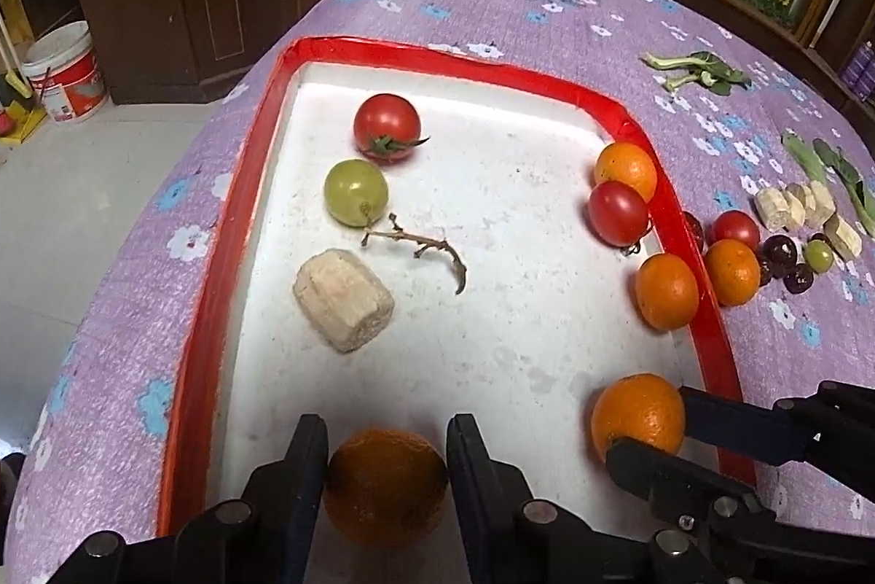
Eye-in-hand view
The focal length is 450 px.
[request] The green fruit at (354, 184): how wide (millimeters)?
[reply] around 25 mm
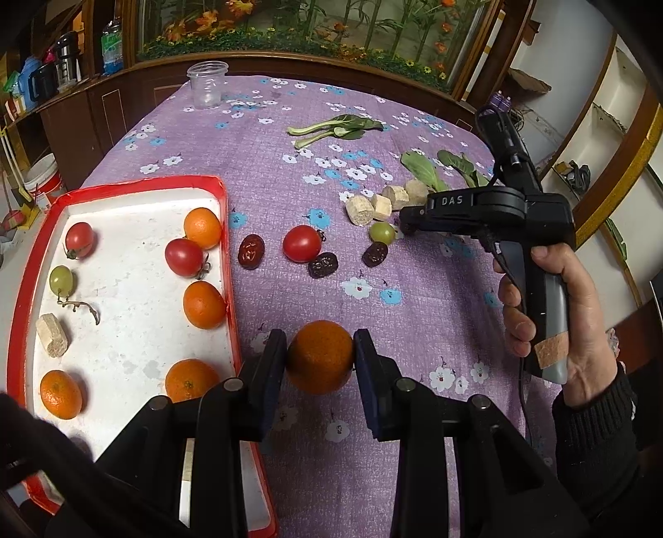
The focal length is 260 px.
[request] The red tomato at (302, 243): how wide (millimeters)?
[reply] around 32 mm
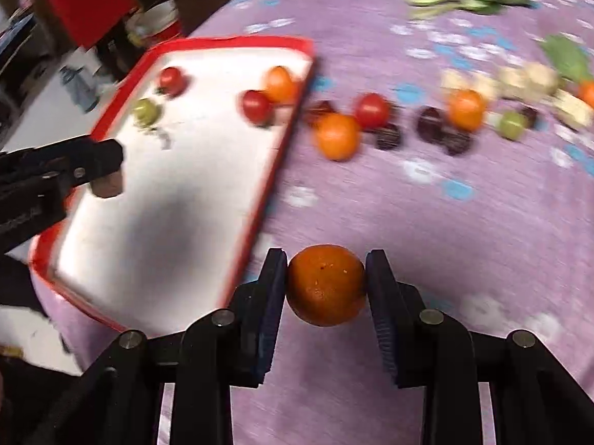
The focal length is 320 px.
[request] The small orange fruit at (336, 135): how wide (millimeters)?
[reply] around 35 mm
